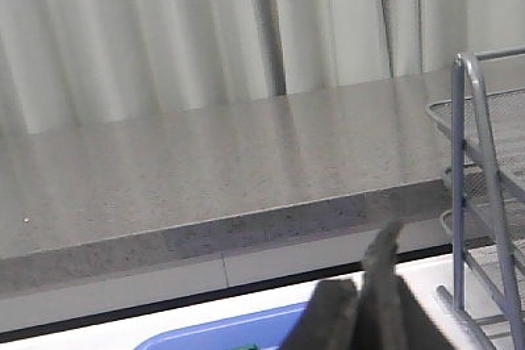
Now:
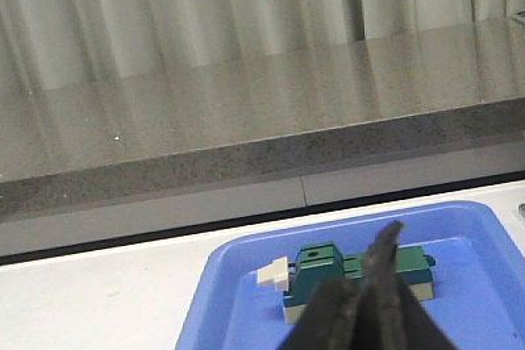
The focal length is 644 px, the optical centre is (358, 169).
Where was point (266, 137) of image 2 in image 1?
[186, 222]
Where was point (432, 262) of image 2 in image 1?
out of view
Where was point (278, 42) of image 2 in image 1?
[198, 98]
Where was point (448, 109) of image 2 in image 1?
[367, 191]
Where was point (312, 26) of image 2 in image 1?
[233, 81]
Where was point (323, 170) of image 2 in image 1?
[245, 252]
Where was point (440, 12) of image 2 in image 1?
[359, 68]
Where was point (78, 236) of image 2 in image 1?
out of view
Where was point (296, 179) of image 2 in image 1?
[218, 262]
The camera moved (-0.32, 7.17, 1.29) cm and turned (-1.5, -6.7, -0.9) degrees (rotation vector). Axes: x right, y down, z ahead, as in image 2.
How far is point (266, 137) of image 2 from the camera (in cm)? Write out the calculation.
Same point in image 1: (186, 222)
Lens distortion: small
Without the rotation = (186, 222) rotated by (1.5, 6.7, 0.9) degrees = (264, 202)
Disparity in y = 202 - 137 = 65 px
Pixels from centre = 202 - 169 = 33 px
Depth = (focal length * move down - pixels from centre * move ahead) / disparity = (644 * 7.17 - 33 * 1.29) / 65 = (4617.48 - 42.57) / 65 = 4574.91 / 65 = 70.4 cm
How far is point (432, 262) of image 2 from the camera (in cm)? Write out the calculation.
Same point in image 1: out of view, so can't triangulate
Estimated depth ~ 53.5 cm
